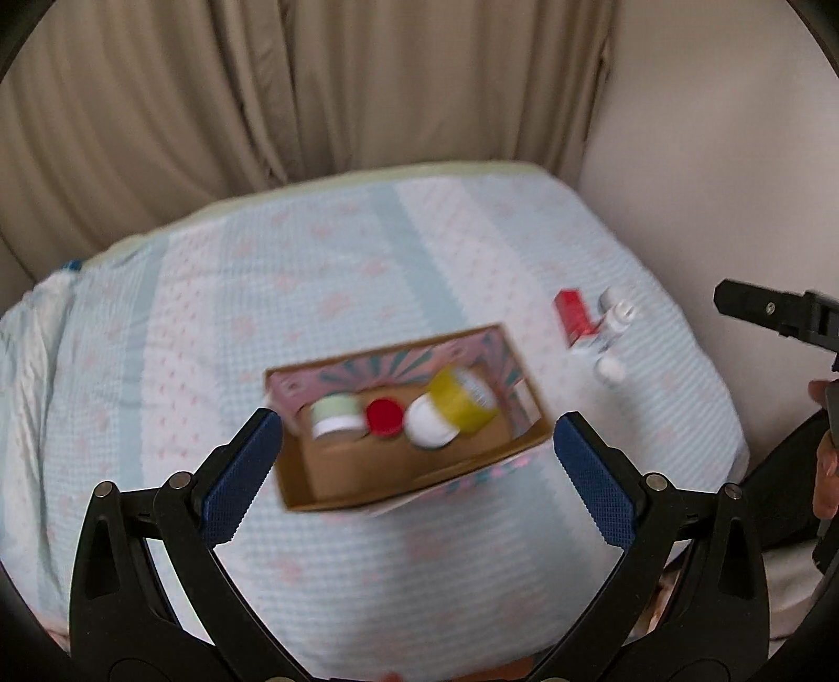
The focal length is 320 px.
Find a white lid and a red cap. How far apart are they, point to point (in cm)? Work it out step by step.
White lid: pixel (431, 428), depth ~ 40.3 cm
Red cap: pixel (384, 416), depth ~ 42.7 cm
Gap across the image ~ 6.4 cm
Depth gap = 42.7 - 40.3 = 2.4 cm
Distance = sqrt(gap across the image**2 + depth gap**2) = sqrt(6.4**2 + 2.4**2) = 6.8 cm
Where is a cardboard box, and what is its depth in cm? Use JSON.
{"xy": [336, 493], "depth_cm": 39.0}
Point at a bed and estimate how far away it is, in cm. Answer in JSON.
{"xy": [367, 551], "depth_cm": 34.5}
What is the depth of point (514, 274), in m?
0.667
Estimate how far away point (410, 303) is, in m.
0.600
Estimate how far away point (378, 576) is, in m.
0.324
